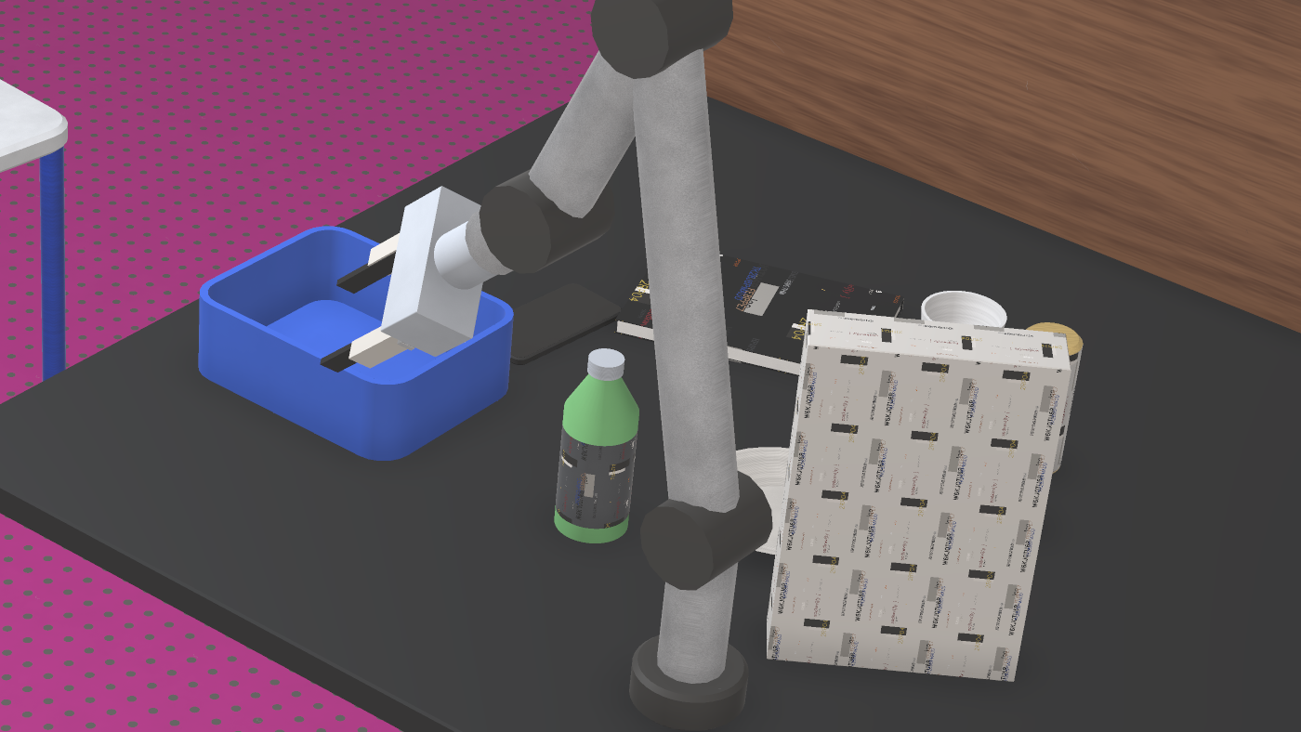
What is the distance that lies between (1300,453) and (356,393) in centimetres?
86.6

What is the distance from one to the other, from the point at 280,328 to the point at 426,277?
0.50 m

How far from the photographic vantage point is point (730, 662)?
8.194 ft

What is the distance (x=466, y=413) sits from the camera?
282.6 centimetres

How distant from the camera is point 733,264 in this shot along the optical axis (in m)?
3.08

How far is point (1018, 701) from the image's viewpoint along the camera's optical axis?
2.54 m

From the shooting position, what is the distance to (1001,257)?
3172 mm

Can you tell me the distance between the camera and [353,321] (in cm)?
295.1

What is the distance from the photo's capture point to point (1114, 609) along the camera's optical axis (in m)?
2.67

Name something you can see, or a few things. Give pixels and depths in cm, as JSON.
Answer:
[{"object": "bin", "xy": [328, 323], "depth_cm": 294.4}, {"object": "box", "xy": [915, 494], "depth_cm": 247.6}]

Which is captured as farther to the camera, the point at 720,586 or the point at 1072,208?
the point at 1072,208

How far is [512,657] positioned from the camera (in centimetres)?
253.7

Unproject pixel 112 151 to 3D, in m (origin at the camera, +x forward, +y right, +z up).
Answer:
(4.562, -0.772, 0.308)

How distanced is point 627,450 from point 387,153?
205.3cm

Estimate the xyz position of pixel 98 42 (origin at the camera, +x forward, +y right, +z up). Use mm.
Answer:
(4857, -844, 495)

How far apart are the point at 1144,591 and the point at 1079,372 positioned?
1.155 feet

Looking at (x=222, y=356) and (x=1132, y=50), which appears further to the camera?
(x=1132, y=50)

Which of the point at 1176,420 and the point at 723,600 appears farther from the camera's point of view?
the point at 1176,420
